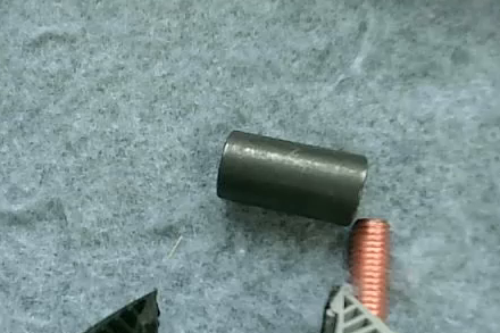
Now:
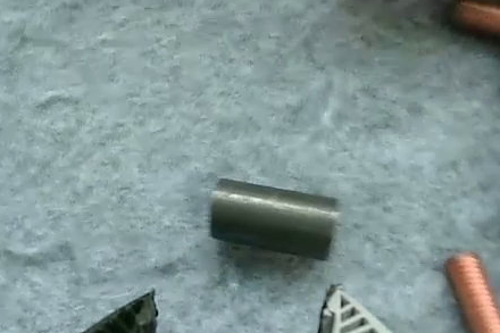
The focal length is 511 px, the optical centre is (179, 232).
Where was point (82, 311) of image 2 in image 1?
[72, 277]
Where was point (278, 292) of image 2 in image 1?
[291, 260]
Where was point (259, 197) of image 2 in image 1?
[277, 152]
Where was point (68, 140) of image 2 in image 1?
[62, 84]
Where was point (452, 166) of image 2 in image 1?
[498, 123]
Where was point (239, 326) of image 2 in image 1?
[245, 297]
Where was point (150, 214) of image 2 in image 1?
[151, 169]
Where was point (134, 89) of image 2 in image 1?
[138, 26]
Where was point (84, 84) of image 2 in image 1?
[82, 20]
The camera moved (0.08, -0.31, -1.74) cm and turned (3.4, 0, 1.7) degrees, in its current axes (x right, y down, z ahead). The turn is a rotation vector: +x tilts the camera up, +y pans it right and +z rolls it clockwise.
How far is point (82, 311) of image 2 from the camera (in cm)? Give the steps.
Same point in image 1: (72, 277)
Lens distortion: small
Corrected for the turn = (72, 277) rotated by (-3.4, 0, -1.7) degrees = (73, 311)
Parallax in x = 73 - 82 = -9 px, too small to triangulate
Depth ≈ 16.2 cm
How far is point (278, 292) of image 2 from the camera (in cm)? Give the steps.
Same point in image 1: (291, 260)
Lens distortion: small
Corrected for the turn = (291, 260) rotated by (-3.4, 0, -1.7) degrees = (293, 287)
Parallax in x = 293 - 278 = 15 px
Pixels from centre = 293 - 179 = 114 px
Depth = (focal length × move right - pixels from centre × move ahead) / parallax = (511 × 0.08 - 114 × (-1.74)) / 15 = (40.88 - (-198.36)) / 15 = 239.24 / 15 = 15.9 cm
